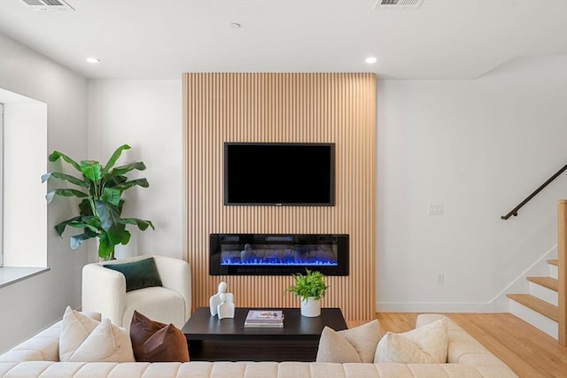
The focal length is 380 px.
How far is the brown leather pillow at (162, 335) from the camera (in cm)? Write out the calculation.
Endpoints: (129, 337), (185, 337)
Actual size ≈ 23.4 cm
Size in the image = 185 − 129 = 56 px
Depth = focal length × actual size / size in the image = 380 × 23.4 / 56 = 158.8 cm
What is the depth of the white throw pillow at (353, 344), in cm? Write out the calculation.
Endpoints: (319, 338), (380, 338)
Actual size ≈ 23.9 cm
Size in the image = 380 − 319 = 61 px
Depth = focal length × actual size / size in the image = 380 × 23.9 / 61 = 148.9 cm
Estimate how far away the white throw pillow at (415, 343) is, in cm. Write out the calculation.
Endpoints: (377, 344), (448, 344)
Actual size ≈ 27.7 cm
Size in the image = 448 − 377 = 71 px
Depth = focal length × actual size / size in the image = 380 × 27.7 / 71 = 148.3 cm
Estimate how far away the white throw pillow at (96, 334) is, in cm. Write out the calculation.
Endpoints: (59, 337), (130, 337)
Actual size ≈ 28.0 cm
Size in the image = 130 − 59 = 71 px
Depth = focal length × actual size / size in the image = 380 × 28.0 / 71 = 149.9 cm
